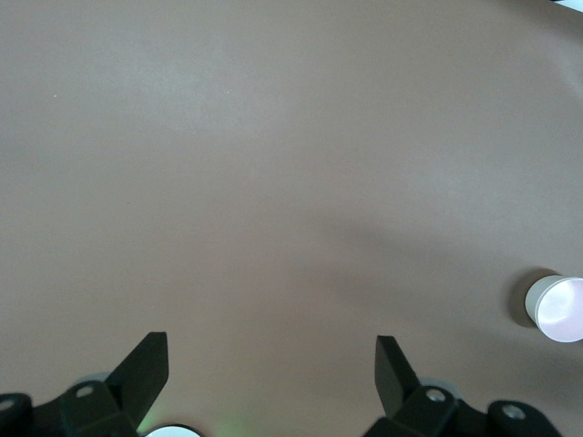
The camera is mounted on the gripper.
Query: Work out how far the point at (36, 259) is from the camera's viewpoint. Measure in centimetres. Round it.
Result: approximately 63 centimetres
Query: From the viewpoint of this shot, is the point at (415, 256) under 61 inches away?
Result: yes
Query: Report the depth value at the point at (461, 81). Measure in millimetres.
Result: approximately 587 millimetres
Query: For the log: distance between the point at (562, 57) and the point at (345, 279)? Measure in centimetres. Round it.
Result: approximately 52 centimetres
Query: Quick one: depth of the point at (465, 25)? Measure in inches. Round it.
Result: approximately 22 inches
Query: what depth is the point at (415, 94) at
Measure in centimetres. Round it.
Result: approximately 59 centimetres
